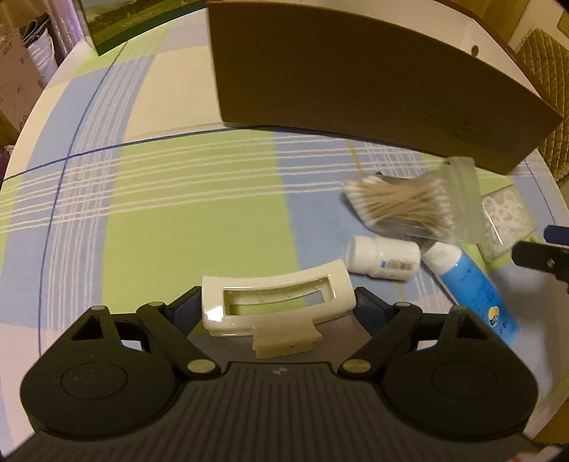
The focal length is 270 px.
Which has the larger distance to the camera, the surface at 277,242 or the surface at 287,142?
The surface at 287,142.

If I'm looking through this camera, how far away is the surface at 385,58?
147 mm.

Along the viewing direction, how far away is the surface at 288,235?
190 mm.

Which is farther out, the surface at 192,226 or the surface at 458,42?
The surface at 458,42.

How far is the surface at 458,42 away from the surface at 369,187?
379 mm.

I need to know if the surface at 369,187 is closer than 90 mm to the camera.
No.

